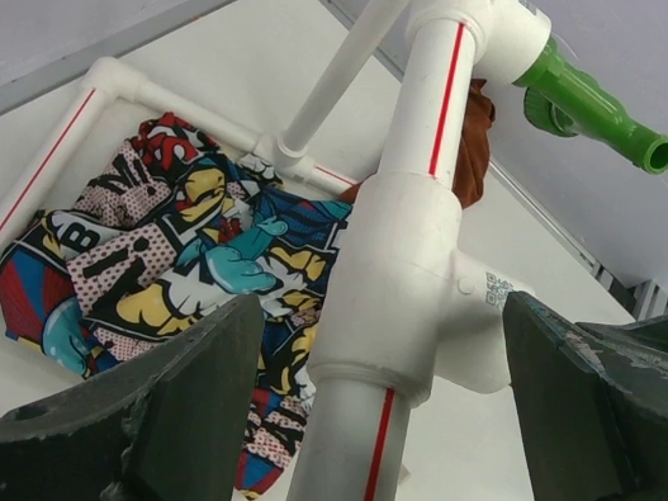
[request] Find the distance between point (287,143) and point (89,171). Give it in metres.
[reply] Around 0.183 m.
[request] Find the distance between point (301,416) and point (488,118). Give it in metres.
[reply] Around 0.483 m.
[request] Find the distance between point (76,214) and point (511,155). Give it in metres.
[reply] Around 0.608 m.
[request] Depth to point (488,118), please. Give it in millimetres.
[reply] Roughly 746 mm.
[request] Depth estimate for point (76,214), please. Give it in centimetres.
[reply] Somewhere near 46.3 cm.
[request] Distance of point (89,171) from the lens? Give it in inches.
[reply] Maybe 20.2 in.
